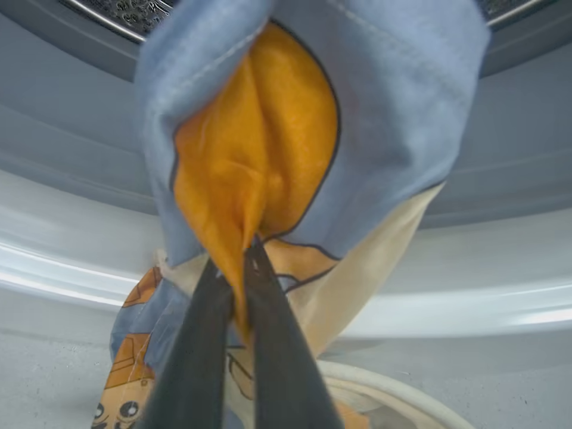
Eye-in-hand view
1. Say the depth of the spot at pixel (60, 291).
6.0 inches
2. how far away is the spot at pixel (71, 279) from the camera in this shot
6.1 inches
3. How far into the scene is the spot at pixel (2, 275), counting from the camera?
5.4 inches
